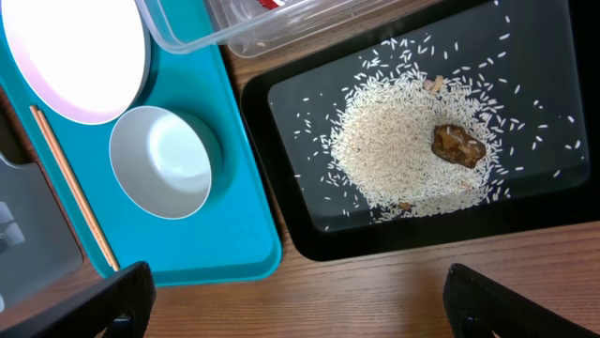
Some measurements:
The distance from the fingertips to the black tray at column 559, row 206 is 267 millimetres.
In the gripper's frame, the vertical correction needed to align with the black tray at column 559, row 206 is 61 millimetres down.
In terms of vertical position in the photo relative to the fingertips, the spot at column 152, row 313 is further down.
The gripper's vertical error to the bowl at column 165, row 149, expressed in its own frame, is 56 millimetres down.
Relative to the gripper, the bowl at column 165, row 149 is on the left.
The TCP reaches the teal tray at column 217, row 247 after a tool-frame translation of 102 millimetres to the left, 180 millimetres down and 235 millimetres forward.
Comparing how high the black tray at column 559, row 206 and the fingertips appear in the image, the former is higher.
